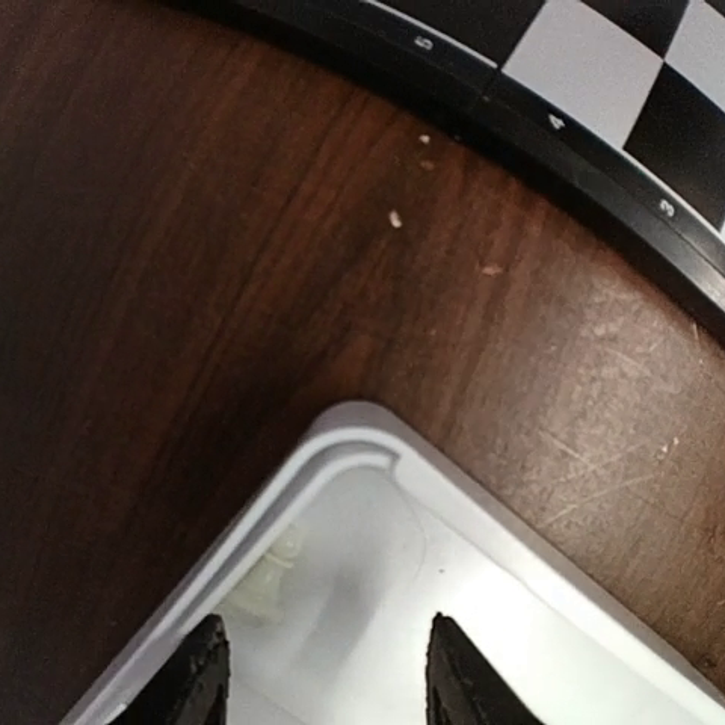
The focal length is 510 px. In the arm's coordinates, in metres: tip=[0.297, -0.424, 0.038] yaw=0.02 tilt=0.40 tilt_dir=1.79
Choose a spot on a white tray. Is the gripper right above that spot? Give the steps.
White tray: at (408, 542)
Where the gripper would land: (336, 591)
Error right in the picture ≈ 0.016 m
Error up in the picture ≈ 0.013 m
Picture right, in the arm's axes = (cos(yaw), sin(yaw)) = (cos(0.02), sin(0.02)) = (1.000, 0.020)
Picture up, in the arm's axes = (-sin(yaw), cos(yaw)) = (-0.020, 1.000)
Move = error right * picture right + error up * picture up = 0.016 * (1.000, 0.020) + 0.013 * (-0.020, 1.000) = (0.016, 0.013) m
New position = tip + move = (0.297, -0.424) + (0.016, 0.013) = (0.313, -0.411) m
Length of the move = sqrt(0.016^2 + 0.013^2) = 0.021 m
Lined up (within 0.02 m)? 0.021 >= 0.02, so no
